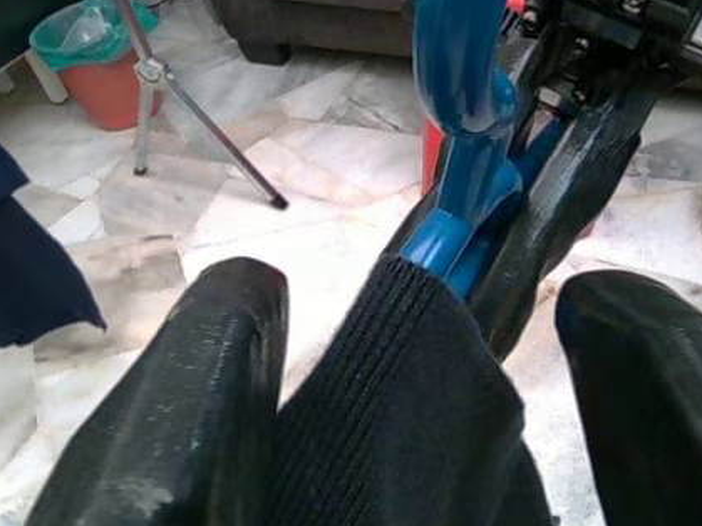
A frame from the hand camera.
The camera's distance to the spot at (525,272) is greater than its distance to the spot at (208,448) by 8 cm.
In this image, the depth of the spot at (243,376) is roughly 7 cm.
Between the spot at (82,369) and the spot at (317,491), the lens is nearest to the spot at (317,491).
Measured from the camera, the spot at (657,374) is 7 cm away.
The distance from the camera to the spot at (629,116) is 16 cm.
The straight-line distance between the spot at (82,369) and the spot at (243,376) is 126 cm.
